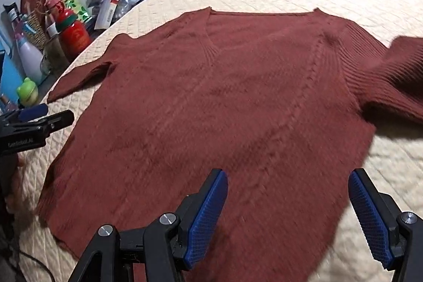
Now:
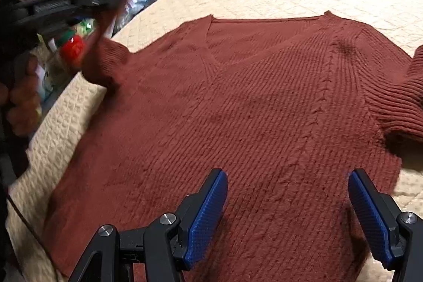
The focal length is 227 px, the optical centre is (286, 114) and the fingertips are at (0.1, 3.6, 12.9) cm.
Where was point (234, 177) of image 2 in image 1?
[232, 137]
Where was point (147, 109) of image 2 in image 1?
[150, 85]
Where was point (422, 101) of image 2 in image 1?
[394, 80]
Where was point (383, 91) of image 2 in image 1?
[360, 72]
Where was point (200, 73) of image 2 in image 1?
[200, 56]
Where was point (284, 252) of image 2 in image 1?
[275, 198]
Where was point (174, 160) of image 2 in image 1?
[178, 125]
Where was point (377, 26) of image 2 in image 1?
[361, 23]
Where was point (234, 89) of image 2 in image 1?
[232, 69]
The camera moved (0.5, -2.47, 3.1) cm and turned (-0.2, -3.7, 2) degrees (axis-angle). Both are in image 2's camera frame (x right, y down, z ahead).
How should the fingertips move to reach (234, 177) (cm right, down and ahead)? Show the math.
Match in image 1: (232, 137)
Lens distortion: small
Without the rotation = (232, 137) rotated by (0.2, 3.7, -2) degrees = (248, 137)
Shift in y = 137 - 177 = -40 px
Pixels from centre = 137 - 114 = 23 px
Depth = (focal length × move down - pixels from centre × move ahead) / shift = (227 × (-2.47) - 23 × 3.1) / (-40) = (-560.69 - 71.3) / (-40) = -631.99 / (-40) = 15.8 cm
Right of the camera ≈ -3.7 cm
Down from the camera ≈ 4.6 cm
From the fingertips = (right, down, depth) - fingertips = (-3.7, 4.6, 15.8) - (0.1, 3.6, 12.9) = (-3.8, 1.0, 2.9) cm
Between the fingers? no
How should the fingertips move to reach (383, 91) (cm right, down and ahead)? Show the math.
Match in image 1: (360, 72)
Lens distortion: small
Without the rotation = (360, 72) rotated by (0.2, 3.7, -2) degrees = (375, 67)
Shift in y = 67 - 91 = -24 px
Pixels from centre = 67 - 114 = -47 px
Depth = (focal length × move down - pixels from centre × move ahead) / shift = (227 × (-2.47) - (-47) × 3.1) / (-24) = (-560.69 - (-145.7)) / (-24) = -414.99 / (-24) = 17.3 cm
Right of the camera ≈ 7.9 cm
Down from the camera ≈ -1.8 cm
From the fingertips = (right, down, depth) - fingertips = (7.9, -1.8, 17.3) - (0.1, 3.6, 12.9) = (7.8, -5.4, 4.4) cm
Between the fingers? no
